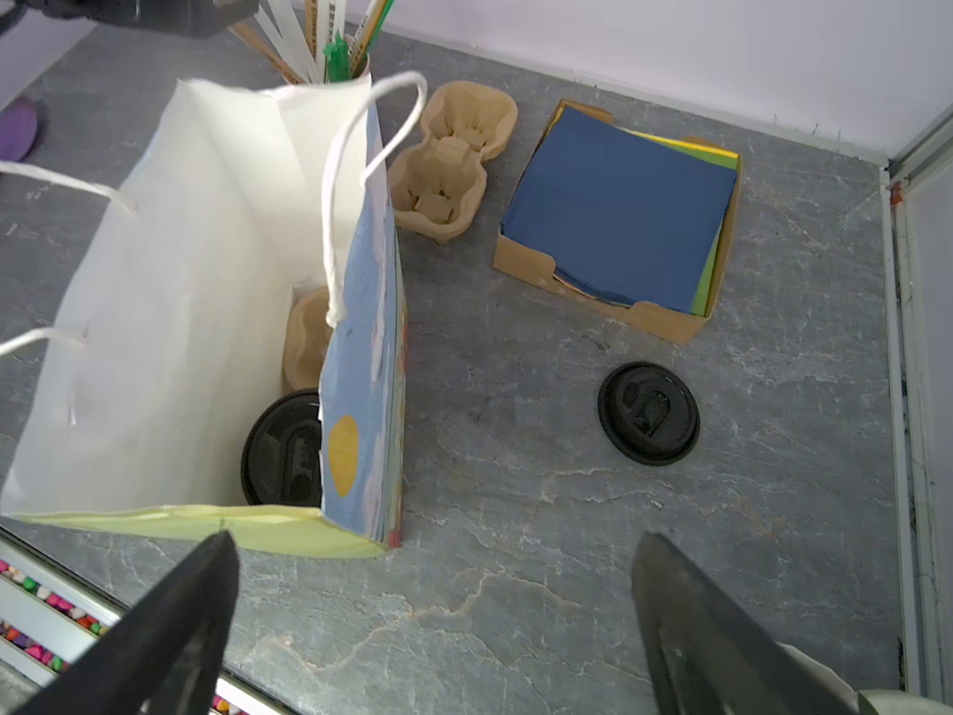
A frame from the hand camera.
Looking through the camera, the black-lidded takeout coffee cup located at (281, 449) is about 31cm away.
To line the gripper up with the black-lidded takeout coffee cup located at (281, 449), it needs to move 10cm left.
